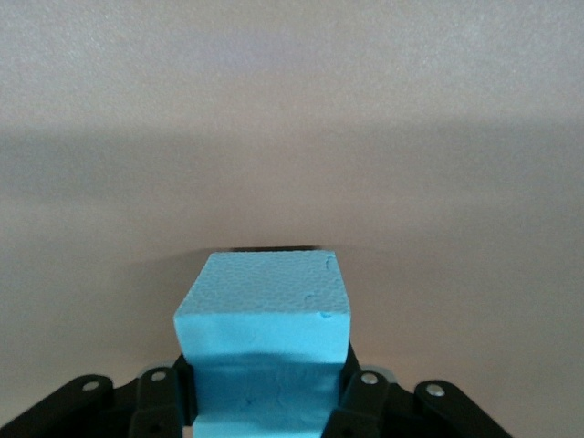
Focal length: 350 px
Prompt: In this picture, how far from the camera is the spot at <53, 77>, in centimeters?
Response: around 15.1 centimeters

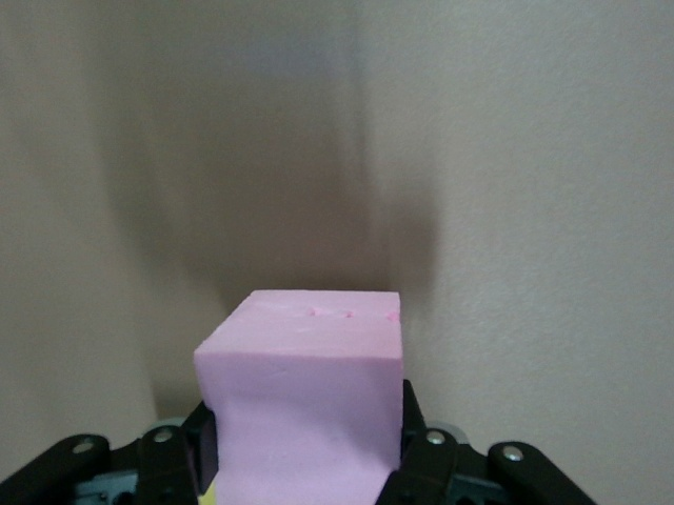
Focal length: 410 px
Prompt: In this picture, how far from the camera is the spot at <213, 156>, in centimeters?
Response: around 17.5 centimeters

